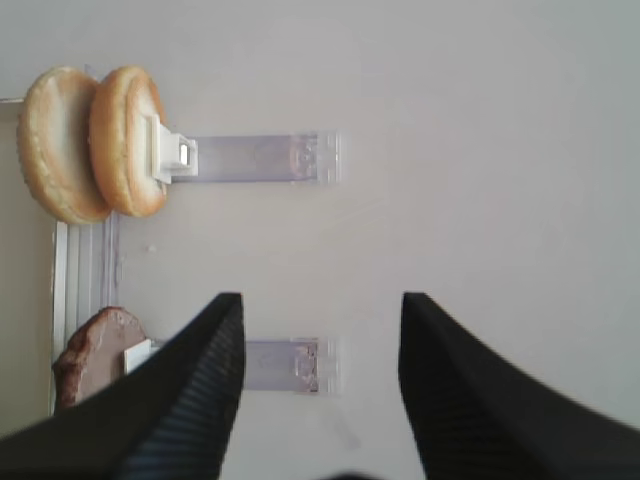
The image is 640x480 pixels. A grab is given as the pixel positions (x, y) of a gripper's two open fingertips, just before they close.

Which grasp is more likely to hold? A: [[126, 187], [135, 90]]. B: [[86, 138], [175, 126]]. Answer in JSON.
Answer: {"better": "B", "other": "too_narrow"}

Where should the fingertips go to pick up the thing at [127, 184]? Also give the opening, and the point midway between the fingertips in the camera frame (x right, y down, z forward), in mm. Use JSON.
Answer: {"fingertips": [[84, 148], [178, 128]], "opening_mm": 59, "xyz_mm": [-116, -52, 296]}

